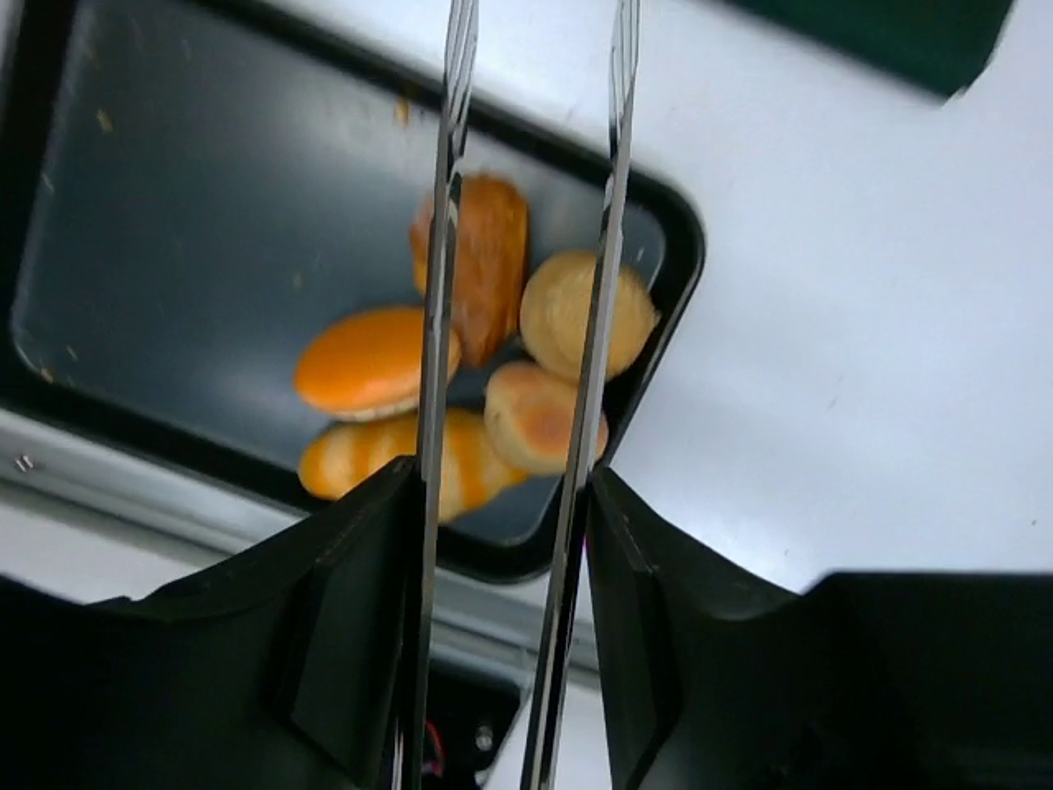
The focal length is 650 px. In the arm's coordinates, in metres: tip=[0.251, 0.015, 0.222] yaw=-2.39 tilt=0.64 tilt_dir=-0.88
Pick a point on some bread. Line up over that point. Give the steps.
Bread: at (528, 415)
Where the gripper would land: (499, 342)
Gap right in the image ~ 0.014 m
Gap up in the image ~ -0.030 m
Image right, in the arm's axes = (cos(yaw), sin(yaw)) = (cos(-2.39), sin(-2.39)) = (-0.731, -0.683)
Image up, in the arm's axes = (-sin(yaw), cos(yaw)) = (0.683, -0.731)
Move = gap right * image right + gap up * image up = 0.014 * (-0.731, -0.683) + (-0.030) * (0.683, -0.731) = (-0.031, 0.012) m
Goal = tip + move = (0.251, 0.015) + (-0.031, 0.012) = (0.220, 0.027) m
Distance to move = sqrt((-0.031)**2 + 0.012**2) = 0.033 m
Lined up already (within 0.02 m)? 0.033 >= 0.02, so no
